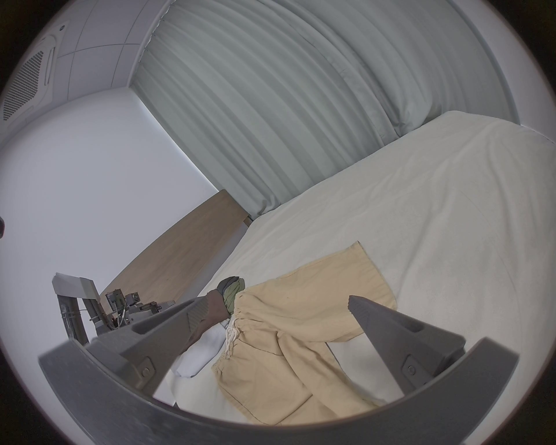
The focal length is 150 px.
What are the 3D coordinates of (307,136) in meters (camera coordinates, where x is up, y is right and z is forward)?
(0.635, 0.219, 0.986)

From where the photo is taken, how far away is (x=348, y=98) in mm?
756

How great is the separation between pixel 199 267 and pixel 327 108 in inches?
57.61

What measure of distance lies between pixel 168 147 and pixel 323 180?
1.558 meters

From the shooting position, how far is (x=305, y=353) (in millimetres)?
227

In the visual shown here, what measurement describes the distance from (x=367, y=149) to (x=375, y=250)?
0.937 m

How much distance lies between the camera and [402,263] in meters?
0.248

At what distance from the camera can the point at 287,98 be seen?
0.862m

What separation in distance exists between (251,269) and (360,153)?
1.068m

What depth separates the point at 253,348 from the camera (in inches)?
11.71

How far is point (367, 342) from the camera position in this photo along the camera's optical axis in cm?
18.7

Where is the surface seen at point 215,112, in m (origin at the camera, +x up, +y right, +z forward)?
(0.955, -0.529, 1.057)

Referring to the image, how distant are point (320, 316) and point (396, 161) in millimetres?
749

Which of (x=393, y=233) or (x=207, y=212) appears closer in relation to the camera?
(x=393, y=233)

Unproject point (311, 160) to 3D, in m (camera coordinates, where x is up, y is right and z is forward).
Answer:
(0.485, 0.268, 1.088)

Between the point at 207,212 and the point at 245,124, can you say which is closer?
the point at 245,124

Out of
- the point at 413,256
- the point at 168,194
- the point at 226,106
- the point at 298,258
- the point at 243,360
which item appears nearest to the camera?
the point at 413,256

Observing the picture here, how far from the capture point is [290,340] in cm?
27.1

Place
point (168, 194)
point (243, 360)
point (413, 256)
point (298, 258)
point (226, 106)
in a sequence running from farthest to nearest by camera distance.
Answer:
point (168, 194)
point (226, 106)
point (298, 258)
point (243, 360)
point (413, 256)

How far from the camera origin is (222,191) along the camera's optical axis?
4.863 ft

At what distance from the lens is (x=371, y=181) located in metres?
0.602

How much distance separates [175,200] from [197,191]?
242 mm

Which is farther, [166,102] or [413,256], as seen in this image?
[166,102]
